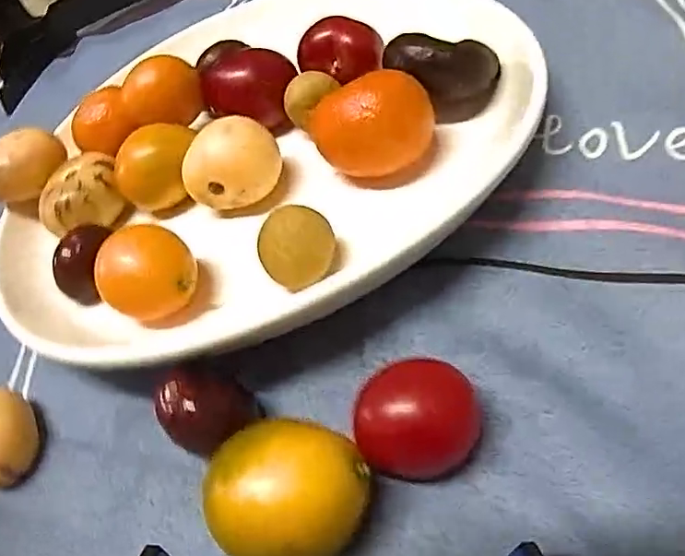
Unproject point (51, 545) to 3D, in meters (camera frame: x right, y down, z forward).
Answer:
(-0.102, 0.087, 0.161)

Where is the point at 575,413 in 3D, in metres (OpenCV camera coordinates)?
(0.062, 0.034, 0.138)

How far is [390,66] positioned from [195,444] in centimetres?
15.8

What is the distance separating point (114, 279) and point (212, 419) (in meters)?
0.07

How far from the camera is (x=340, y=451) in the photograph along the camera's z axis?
0.401ft

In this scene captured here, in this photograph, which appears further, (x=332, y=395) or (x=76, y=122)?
(x=76, y=122)

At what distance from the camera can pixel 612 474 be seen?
124 mm

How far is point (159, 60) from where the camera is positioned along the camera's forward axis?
0.24 metres

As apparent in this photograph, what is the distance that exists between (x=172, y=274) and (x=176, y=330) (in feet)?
0.07

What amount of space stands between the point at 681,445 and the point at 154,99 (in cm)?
23.7

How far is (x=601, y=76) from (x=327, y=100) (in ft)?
0.41

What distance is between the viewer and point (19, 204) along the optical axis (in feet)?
0.82

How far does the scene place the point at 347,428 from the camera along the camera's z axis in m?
0.16

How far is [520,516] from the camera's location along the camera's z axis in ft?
0.41

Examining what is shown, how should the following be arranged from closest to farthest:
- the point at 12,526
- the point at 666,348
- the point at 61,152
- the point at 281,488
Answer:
the point at 281,488 → the point at 666,348 → the point at 12,526 → the point at 61,152

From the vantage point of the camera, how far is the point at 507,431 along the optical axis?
141 mm

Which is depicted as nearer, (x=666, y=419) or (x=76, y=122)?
(x=666, y=419)

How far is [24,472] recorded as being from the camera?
0.596 ft

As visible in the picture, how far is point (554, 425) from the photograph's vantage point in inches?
5.41

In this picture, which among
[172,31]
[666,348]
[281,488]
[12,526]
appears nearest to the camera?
[281,488]

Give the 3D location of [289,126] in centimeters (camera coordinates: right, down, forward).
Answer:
(-2.4, -7.1, 25.8)

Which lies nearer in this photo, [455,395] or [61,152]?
[455,395]

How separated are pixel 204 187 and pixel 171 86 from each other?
0.06 meters
